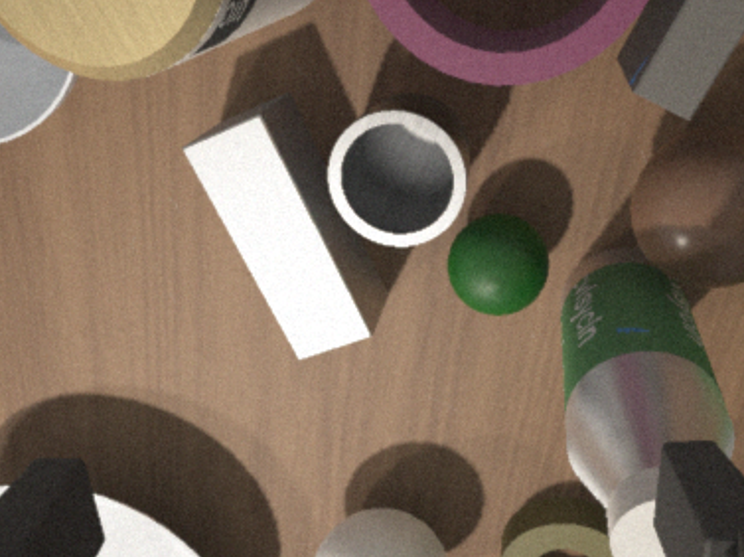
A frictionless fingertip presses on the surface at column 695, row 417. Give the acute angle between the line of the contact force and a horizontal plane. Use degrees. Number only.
24
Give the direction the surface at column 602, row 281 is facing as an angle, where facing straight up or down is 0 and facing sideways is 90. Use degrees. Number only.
90
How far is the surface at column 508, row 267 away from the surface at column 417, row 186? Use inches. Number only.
2.2
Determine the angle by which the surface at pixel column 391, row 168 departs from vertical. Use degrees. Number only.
90
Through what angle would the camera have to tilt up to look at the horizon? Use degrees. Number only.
63
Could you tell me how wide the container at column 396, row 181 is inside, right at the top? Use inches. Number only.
1.6
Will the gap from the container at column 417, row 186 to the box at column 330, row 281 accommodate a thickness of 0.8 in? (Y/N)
N
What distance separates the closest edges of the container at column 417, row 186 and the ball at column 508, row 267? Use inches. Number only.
0.4
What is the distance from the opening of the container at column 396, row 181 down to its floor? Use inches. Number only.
1.4
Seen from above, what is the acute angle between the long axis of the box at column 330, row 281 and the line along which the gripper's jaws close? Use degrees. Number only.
69
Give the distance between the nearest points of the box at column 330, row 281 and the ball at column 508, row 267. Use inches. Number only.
1.3
